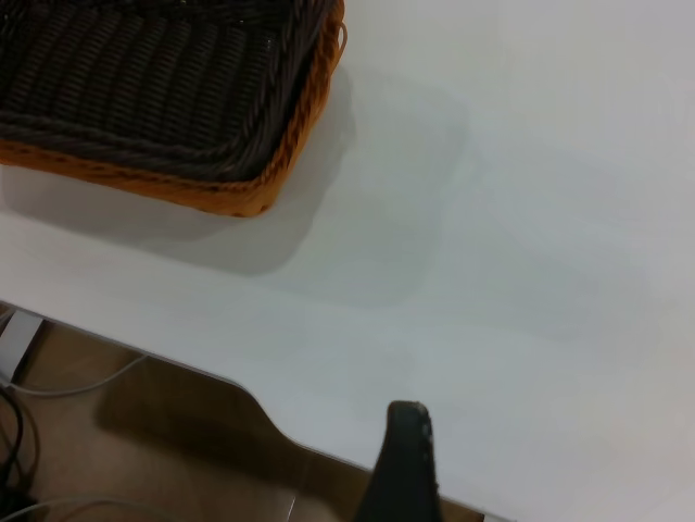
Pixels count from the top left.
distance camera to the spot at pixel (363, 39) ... 60 cm
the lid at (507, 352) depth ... Not found
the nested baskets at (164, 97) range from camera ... 53 cm
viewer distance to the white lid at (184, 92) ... No white lid visible
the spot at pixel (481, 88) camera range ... 58 cm
